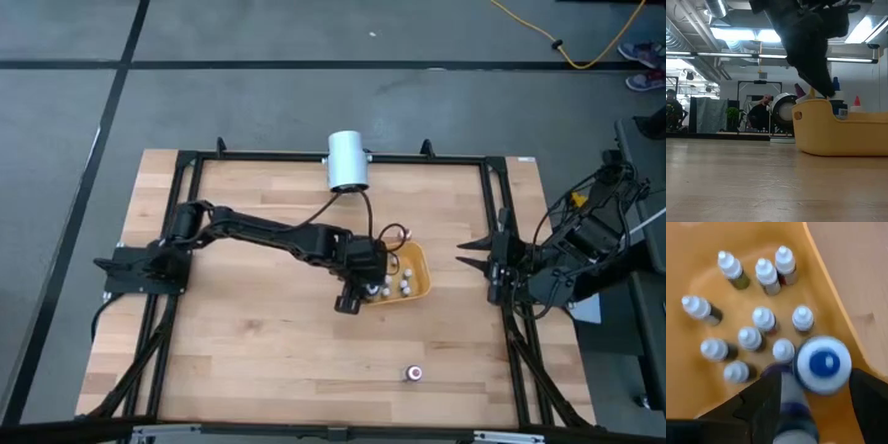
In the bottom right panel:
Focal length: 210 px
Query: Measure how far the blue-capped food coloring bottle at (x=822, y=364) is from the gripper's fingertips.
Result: 0.011 m.
